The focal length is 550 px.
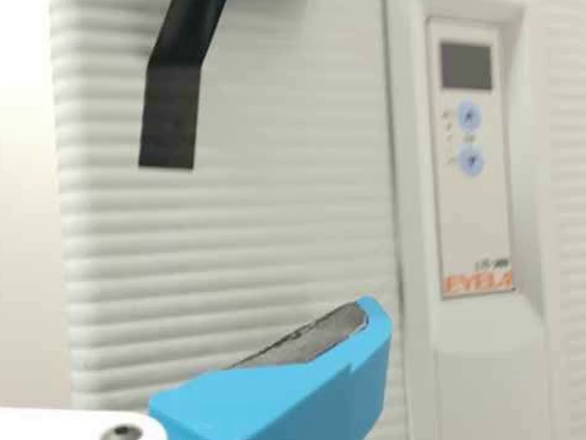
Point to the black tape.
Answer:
(170, 115)

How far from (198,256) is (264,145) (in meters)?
0.035

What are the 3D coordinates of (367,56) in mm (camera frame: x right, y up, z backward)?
(22, 48, -164)

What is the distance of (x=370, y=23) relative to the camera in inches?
6.50

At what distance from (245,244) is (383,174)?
0.156 ft

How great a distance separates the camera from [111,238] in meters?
0.133

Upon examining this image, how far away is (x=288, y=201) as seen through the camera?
5.94 inches

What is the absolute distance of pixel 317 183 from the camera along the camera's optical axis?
0.155 metres

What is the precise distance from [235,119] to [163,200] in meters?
0.029

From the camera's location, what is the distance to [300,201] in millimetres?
152

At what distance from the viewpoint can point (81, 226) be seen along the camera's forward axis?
0.429 feet

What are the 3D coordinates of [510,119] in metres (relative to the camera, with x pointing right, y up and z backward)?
(0.072, 0.033, -0.183)

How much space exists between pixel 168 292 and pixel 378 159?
0.234 ft

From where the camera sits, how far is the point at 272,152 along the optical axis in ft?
0.493

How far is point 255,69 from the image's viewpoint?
150mm

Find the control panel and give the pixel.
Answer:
[474, 194]
